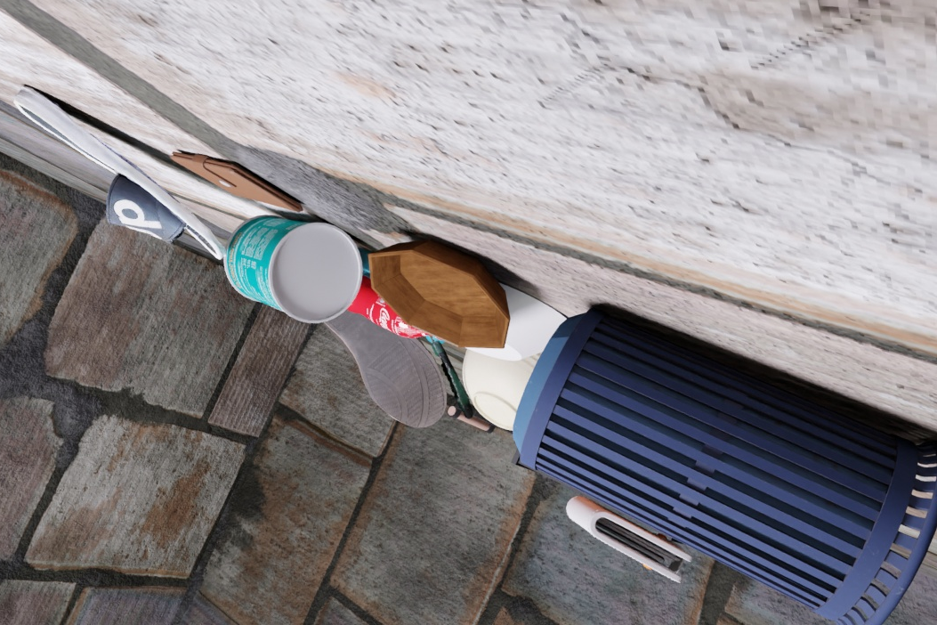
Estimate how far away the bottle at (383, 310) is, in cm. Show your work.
Edges: (354, 298), (429, 335)
Physical size across the view ~ 8.8 cm
Apparent size = sqrt((429 - 354)**2 + (335 - 298)**2) = 84 px
Focal length ~ 820 px
Distance = focal length * physical size / apparent size = 820 * 8.8 / 84 = 85.9 cm
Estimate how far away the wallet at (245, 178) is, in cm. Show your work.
Edges: (184, 151), (294, 212)
Physical size across the view ~ 11.9 cm
Apparent size = sqrt((294 - 184)**2 + (212 - 151)**2) = 126 px
Distance = focal length * physical size / apparent size = 820 * 11.9 / 126 = 77.4 cm
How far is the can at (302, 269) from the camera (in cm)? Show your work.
Edges: (224, 269), (363, 269)
Physical size across the view ~ 14.8 cm
Apparent size = 363 - 224 = 139 px
Distance = focal length * physical size / apparent size = 820 * 14.8 / 139 = 87.3 cm
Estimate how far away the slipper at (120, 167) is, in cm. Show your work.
Edges: (17, 93), (224, 248)
Physical size across the view ~ 27.4 cm
Apparent size = sqrt((224 - 17)**2 + (248 - 93)**2) = 259 px
Distance = focal length * physical size / apparent size = 820 * 27.4 / 259 = 86.7 cm
